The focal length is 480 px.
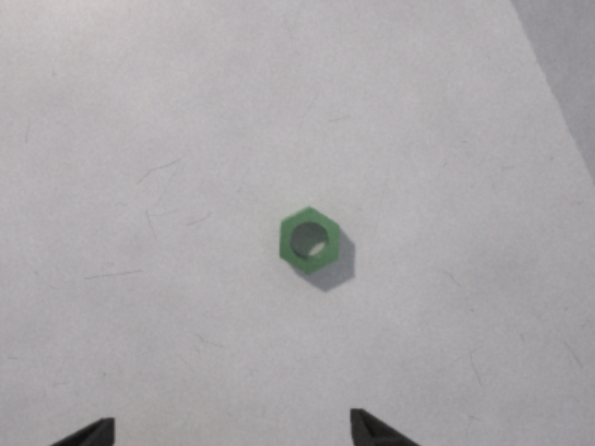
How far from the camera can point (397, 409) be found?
0.763ft

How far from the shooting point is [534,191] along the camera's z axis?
0.741 ft

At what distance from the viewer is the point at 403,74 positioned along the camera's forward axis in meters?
0.219

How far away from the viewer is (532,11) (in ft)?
3.678

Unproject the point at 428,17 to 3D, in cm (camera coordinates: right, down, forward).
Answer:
(6.0, -9.5, 21.7)

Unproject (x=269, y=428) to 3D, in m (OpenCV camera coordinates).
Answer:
(-0.013, 0.095, 0.231)

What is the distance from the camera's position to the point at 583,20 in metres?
1.128

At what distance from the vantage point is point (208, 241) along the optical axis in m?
0.222

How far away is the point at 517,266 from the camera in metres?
0.229

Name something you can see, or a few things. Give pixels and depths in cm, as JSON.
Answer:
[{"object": "nut", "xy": [317, 257], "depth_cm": 21.3}]

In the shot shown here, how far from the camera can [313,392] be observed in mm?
230
